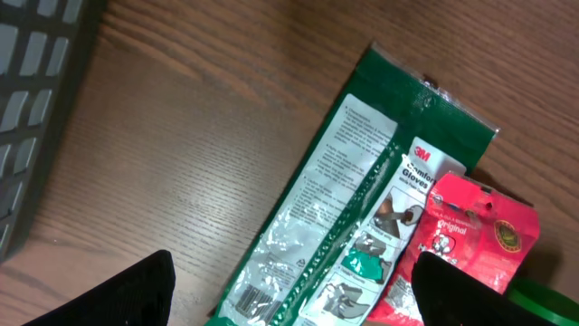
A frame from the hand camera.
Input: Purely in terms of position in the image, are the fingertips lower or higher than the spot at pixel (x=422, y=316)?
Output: higher
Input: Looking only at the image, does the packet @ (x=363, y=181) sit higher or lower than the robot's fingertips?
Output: higher
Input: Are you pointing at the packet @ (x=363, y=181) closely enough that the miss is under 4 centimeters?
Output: no
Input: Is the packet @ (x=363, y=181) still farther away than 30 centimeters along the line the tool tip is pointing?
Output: no
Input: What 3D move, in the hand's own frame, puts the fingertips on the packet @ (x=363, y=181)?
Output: right 6.3 centimeters, down 5.5 centimeters, forward 15.2 centimeters
